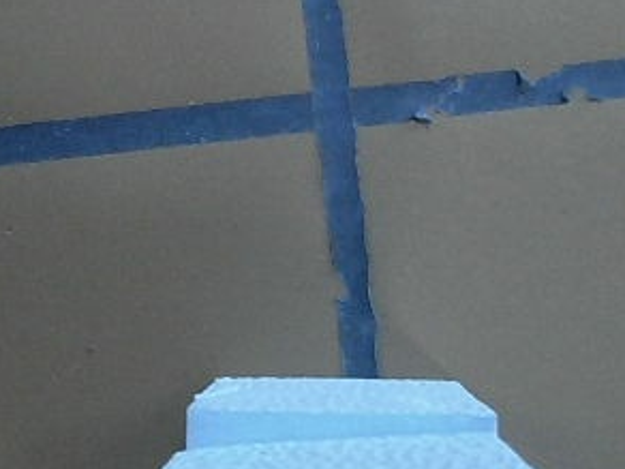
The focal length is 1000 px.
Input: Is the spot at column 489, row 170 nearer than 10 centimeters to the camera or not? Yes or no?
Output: no
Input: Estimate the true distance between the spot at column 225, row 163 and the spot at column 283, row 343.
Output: 4.7 centimeters
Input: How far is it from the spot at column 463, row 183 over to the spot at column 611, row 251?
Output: 4.0 centimeters
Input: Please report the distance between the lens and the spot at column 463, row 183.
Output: 24.6 centimeters
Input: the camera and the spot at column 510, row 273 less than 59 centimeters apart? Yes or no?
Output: yes
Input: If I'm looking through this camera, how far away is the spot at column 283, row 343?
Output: 24.6 centimeters
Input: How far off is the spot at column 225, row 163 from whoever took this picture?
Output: 24.6 centimeters
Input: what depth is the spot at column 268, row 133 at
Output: 24.6 centimeters
